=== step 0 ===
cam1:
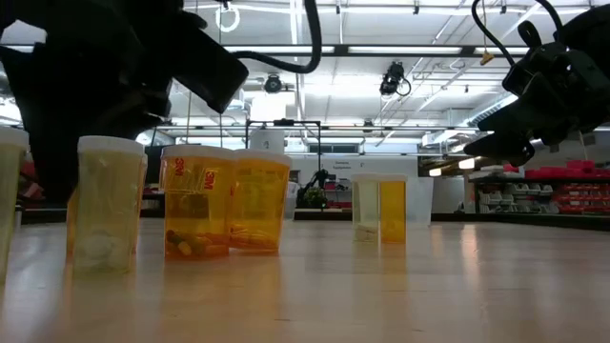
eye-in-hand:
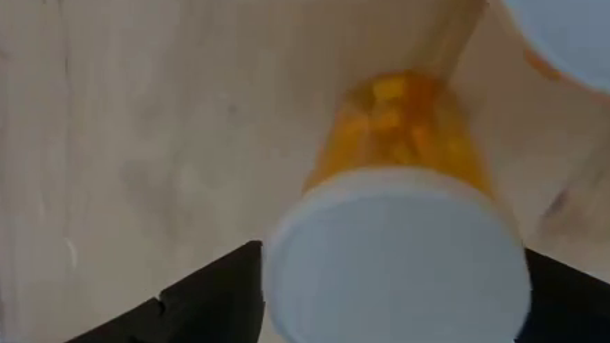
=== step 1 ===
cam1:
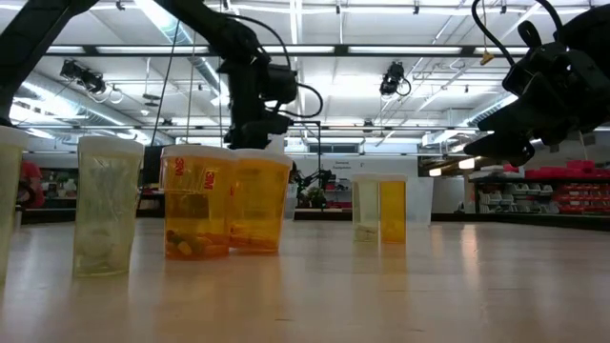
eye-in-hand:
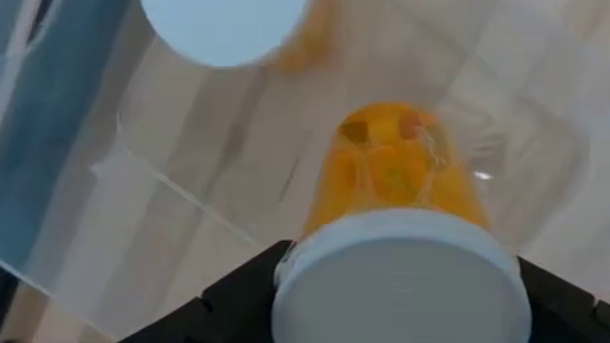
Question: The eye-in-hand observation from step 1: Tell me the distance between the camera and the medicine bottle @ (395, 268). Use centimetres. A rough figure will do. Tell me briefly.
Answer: Maybe 7 cm.

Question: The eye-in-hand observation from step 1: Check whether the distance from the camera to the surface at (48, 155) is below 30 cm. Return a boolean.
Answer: True

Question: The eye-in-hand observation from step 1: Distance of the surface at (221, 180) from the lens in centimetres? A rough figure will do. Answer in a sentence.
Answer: That's 19 cm.

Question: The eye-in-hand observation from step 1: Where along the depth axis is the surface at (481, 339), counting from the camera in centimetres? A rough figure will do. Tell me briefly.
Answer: Estimated at 7 cm.

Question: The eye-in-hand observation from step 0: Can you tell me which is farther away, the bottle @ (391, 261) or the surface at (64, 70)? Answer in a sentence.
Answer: The surface at (64, 70) is the farther one.

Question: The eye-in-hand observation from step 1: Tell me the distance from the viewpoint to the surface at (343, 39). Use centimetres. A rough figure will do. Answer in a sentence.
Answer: I'd estimate 17 cm.

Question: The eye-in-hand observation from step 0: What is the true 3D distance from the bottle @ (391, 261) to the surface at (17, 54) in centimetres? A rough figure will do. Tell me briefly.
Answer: approx 13 cm

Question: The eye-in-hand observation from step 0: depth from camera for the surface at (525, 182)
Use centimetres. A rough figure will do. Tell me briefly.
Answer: Approximately 13 cm.

